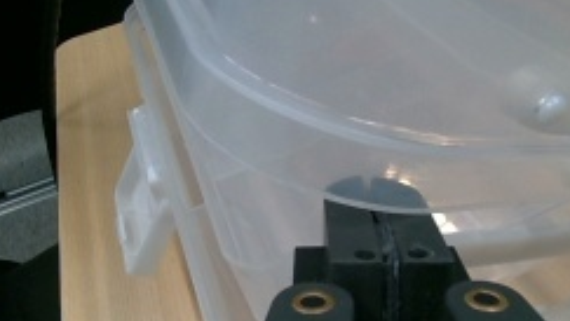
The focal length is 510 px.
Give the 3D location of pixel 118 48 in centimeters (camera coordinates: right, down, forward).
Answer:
(-17.6, -12.0, 56.4)

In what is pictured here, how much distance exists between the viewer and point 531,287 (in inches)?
9.80

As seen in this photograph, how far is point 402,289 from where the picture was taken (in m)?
0.08

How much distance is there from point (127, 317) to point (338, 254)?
9.60 inches

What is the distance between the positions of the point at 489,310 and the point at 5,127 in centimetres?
196.8

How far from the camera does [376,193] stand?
94 millimetres

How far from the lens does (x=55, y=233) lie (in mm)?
1353

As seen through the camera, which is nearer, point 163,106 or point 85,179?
point 163,106

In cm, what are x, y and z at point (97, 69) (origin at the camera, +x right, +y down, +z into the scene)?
(-18.9, -9.2, 53.7)

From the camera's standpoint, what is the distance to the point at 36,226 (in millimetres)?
1390

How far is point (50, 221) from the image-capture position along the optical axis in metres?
1.39

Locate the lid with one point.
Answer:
(320,120)

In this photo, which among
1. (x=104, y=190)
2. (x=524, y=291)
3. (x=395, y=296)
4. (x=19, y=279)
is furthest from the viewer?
(x=19, y=279)

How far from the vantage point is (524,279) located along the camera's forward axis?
0.25 meters

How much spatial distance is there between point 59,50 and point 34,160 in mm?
1140

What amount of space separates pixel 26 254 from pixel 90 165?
105.4 centimetres

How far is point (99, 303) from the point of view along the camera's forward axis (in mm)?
303

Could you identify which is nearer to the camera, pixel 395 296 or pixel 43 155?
pixel 395 296
